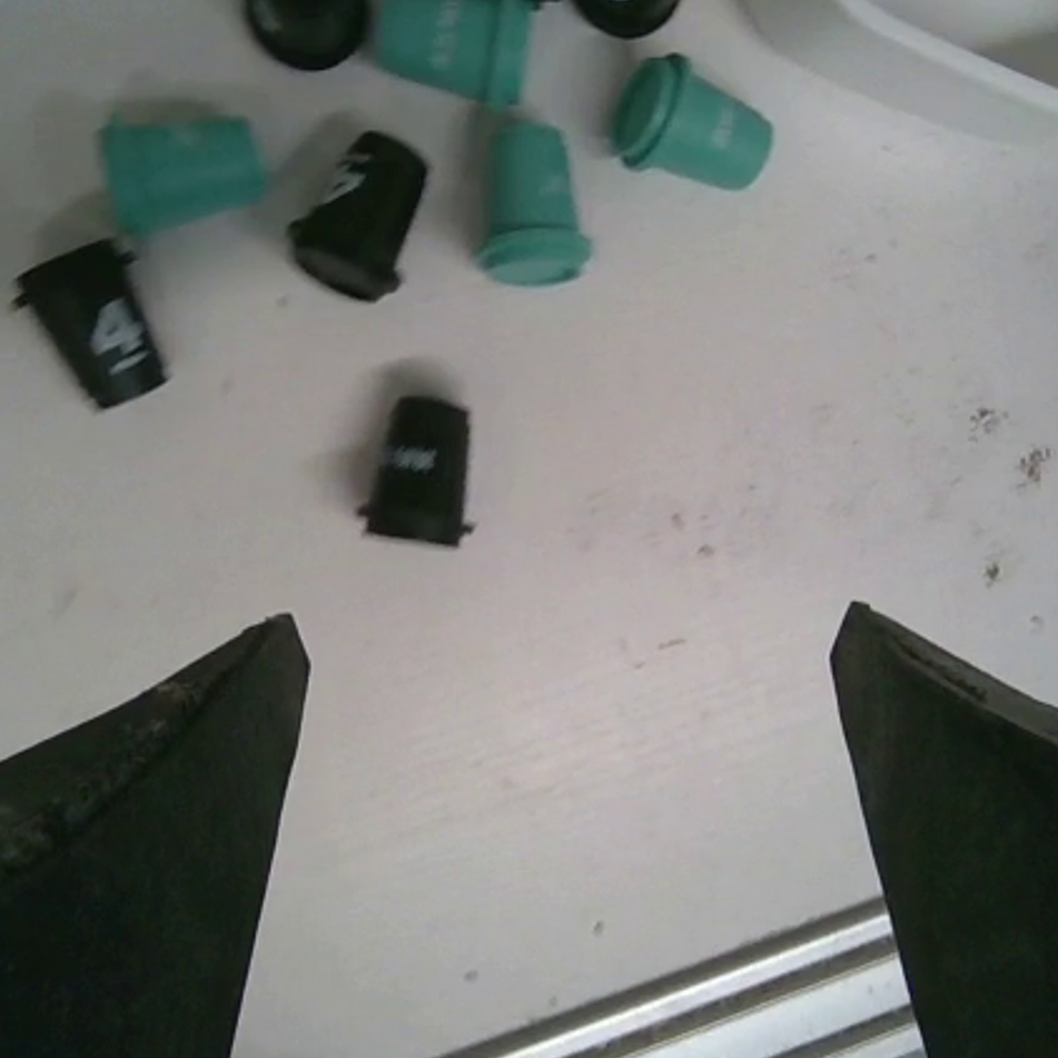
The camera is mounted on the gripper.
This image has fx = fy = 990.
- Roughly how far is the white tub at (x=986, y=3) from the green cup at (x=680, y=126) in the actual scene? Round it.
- around 13 centimeters
